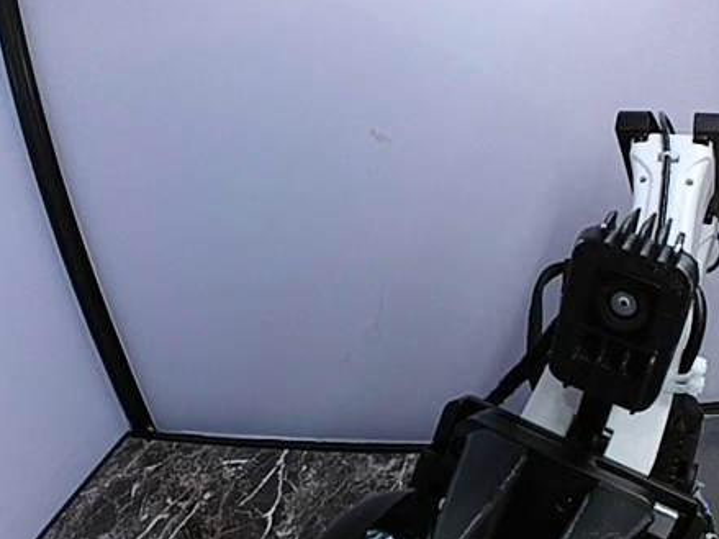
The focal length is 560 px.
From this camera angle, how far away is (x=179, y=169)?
2.349 ft

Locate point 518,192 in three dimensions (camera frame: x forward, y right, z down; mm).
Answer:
(612, 178, -88)

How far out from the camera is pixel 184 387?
34.51 inches

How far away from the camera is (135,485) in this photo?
0.72 metres

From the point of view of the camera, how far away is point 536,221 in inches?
24.35

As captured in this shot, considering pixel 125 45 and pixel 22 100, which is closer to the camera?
pixel 125 45

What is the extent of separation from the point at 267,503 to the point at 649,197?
55.2cm

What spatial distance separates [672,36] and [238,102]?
0.50m

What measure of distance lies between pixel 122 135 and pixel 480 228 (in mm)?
494

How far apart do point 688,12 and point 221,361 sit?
77.4 centimetres

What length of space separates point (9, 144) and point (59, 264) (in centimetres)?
20.4

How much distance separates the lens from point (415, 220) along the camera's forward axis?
2.162 ft

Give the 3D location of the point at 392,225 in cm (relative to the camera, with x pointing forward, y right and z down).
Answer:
(66.8, 3.9, -5.3)

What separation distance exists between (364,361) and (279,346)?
0.411 feet

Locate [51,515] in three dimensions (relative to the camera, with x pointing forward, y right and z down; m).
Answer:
(0.687, -0.456, 0.355)

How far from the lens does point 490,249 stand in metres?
0.65

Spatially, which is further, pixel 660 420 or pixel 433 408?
pixel 433 408

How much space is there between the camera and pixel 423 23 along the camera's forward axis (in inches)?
22.22

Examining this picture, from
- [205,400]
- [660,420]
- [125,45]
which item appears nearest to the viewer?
[660,420]

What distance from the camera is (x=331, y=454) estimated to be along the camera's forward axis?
72.6 centimetres

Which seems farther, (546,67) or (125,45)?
(125,45)

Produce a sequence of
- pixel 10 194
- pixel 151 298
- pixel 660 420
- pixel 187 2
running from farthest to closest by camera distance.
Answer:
1. pixel 151 298
2. pixel 10 194
3. pixel 187 2
4. pixel 660 420

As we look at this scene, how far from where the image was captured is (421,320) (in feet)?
2.33
